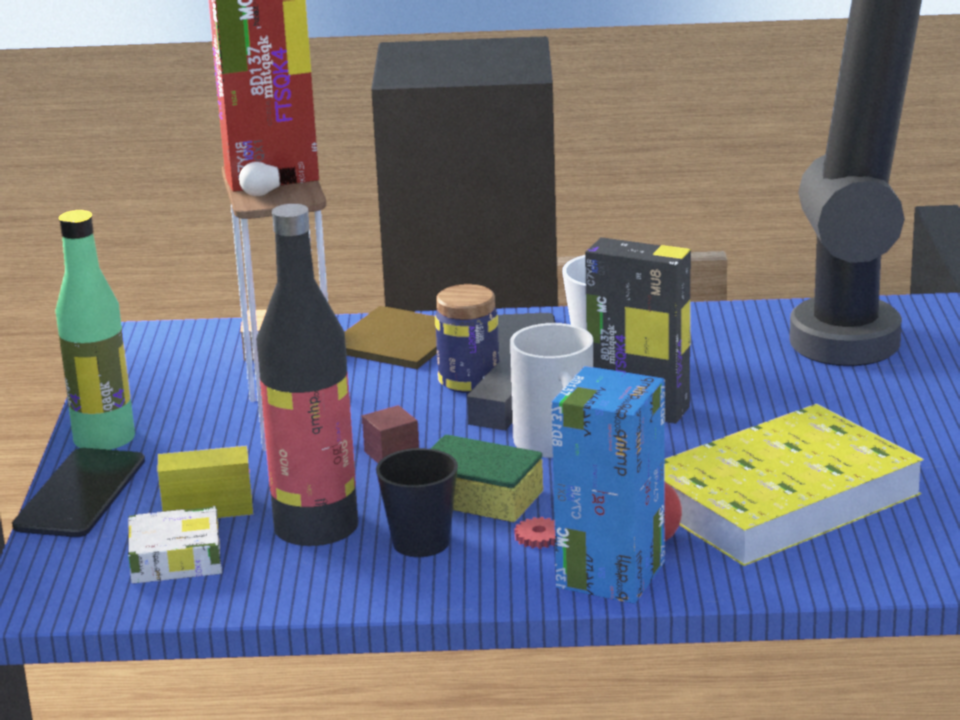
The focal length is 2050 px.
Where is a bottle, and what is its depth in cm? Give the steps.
Pixel: (91, 343)
Edges: (74, 211), (105, 448)
Size in the image = √((105 − 74)² + (448 − 211)²) = 239 px
Real size ≈ 23.5 cm
Depth = focal length × real size / size in the image = 2050 × 23.5 / 239 = 201.6 cm
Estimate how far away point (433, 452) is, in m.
1.796
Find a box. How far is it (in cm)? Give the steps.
Pixel: (174, 545)
Edges: (128, 549), (218, 540)
Size in the image = √((218 − 128)² + (549 − 540)²) = 90 px
Real size ≈ 7.6 cm
Depth = focal length × real size / size in the image = 2050 × 7.6 / 90 = 173.1 cm
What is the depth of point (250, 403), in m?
2.066
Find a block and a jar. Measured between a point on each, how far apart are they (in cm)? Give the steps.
Block: at (389, 432), depth ≈ 191.8 cm
Jar: at (466, 336), depth ≈ 203.5 cm
Difference in the image plane ≈ 11.6 cm
Depth difference = 203.5 − 191.8 = 11.7 cm
Total distance = √(difference in the image plane² + depth difference²) = √(11.6² + 11.7²) = 16.5 cm
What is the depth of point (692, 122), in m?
5.505
